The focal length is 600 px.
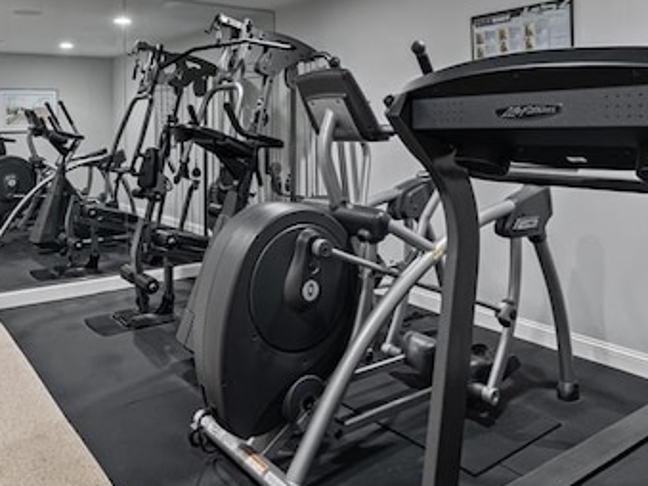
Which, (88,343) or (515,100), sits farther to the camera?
(88,343)

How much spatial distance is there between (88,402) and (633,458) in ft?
7.68

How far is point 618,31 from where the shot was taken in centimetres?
335

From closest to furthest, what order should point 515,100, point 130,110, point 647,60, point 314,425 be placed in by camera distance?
point 647,60, point 515,100, point 314,425, point 130,110

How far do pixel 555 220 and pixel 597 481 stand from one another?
1.66 metres

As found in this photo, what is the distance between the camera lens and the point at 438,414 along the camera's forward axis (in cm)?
145

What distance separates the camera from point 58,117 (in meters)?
4.47

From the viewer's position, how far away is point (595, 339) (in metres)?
3.71

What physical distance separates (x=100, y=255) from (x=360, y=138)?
324 centimetres

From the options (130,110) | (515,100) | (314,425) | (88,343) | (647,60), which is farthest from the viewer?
(130,110)

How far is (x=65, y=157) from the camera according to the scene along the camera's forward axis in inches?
181

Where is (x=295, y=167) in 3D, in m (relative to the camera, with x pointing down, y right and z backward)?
(-0.69, -0.28, -5.44)

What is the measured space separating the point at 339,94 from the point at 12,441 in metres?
1.97

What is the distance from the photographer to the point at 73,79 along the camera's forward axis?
4526 mm

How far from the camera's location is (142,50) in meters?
3.95

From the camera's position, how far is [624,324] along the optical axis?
3.59m

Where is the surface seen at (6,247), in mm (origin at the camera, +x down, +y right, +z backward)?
(47, -2712, -4843)

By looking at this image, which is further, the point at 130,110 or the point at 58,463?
the point at 130,110

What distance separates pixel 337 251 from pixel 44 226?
328 centimetres

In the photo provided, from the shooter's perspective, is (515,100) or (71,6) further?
(71,6)

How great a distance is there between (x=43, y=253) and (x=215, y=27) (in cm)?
272

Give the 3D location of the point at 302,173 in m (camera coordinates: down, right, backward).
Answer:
(-0.64, -0.21, -5.45)

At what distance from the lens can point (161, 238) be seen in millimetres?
3815
